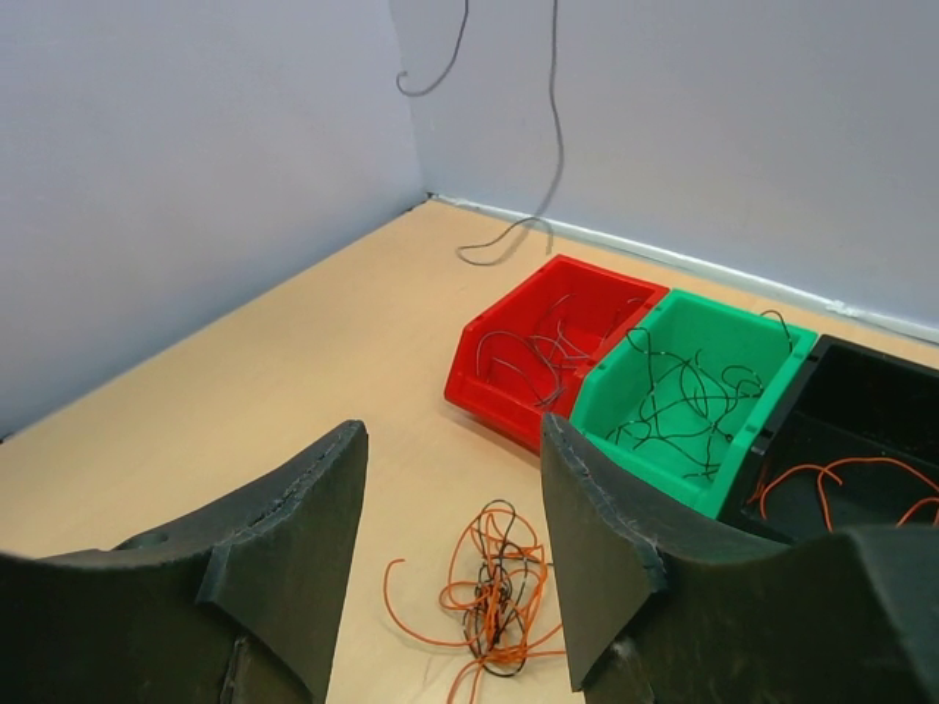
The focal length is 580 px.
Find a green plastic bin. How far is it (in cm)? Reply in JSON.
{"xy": [735, 345], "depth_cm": 47.8}
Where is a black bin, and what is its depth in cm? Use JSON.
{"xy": [859, 402], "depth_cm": 43.4}
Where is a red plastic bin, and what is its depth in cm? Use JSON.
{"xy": [575, 304], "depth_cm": 57.2}
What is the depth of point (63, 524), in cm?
48.4
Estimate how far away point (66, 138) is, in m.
0.575
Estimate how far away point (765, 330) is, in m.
0.456
